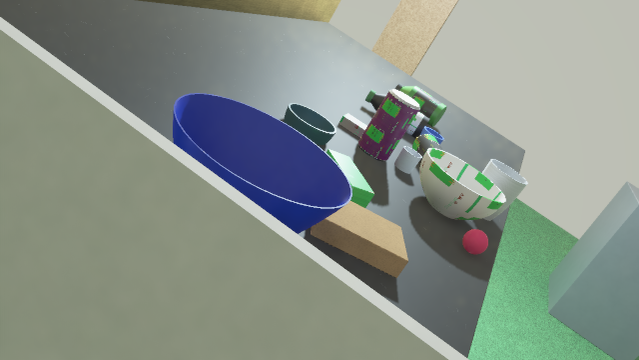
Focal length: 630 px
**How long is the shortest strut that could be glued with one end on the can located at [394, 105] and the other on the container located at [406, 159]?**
16 mm.

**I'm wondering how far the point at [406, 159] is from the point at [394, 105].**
114 mm.

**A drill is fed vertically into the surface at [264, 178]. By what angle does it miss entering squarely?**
62°.

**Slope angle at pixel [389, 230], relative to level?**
0°.

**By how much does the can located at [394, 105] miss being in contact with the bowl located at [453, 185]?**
60 mm.

